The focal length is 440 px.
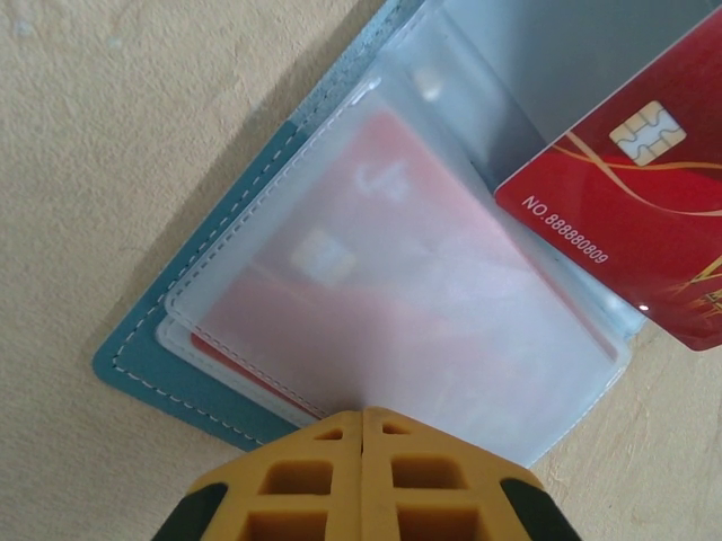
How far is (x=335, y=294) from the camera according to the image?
8.7cm

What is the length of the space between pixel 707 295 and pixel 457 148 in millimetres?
68

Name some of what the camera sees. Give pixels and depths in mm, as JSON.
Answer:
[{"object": "teal cover", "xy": [142, 352], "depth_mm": 80}]

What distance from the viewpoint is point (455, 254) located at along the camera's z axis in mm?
91

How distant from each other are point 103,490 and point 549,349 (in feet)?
0.34

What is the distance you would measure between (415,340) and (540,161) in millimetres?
43

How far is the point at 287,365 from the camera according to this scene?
8.8 cm

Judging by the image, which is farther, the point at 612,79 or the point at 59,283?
the point at 612,79

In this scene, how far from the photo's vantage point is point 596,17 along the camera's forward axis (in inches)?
3.73

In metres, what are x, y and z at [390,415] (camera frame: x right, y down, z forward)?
(0.007, 0.029, 0.086)

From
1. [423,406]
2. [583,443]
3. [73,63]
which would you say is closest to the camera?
[73,63]

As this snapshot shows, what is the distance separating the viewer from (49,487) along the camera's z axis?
0.274 ft

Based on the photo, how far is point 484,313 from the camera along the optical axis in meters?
0.10

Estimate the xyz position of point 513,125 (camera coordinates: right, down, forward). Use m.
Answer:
(0.034, -0.030, 0.094)

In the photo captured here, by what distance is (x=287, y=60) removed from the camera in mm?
79

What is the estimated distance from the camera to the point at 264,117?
0.264 feet

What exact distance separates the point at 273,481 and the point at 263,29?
0.251ft

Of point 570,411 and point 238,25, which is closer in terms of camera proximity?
point 238,25
